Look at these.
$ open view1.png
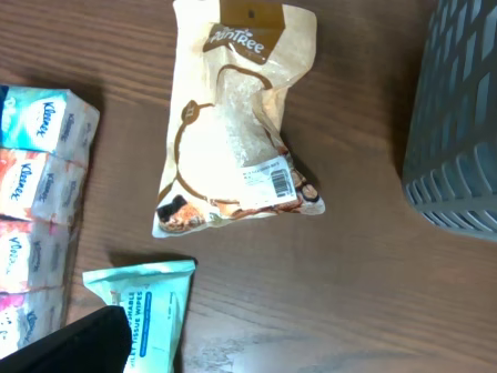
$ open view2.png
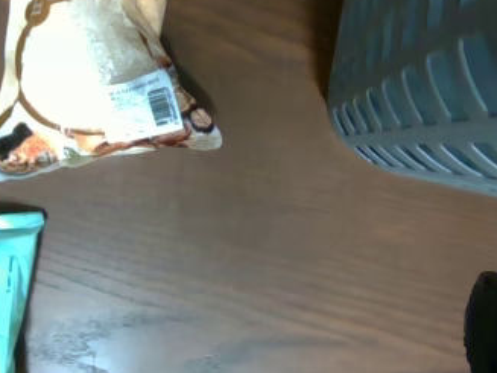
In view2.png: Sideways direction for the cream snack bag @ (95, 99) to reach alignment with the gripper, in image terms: right.
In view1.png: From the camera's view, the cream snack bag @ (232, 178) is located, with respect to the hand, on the left.
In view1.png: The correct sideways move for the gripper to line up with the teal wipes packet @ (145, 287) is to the left.
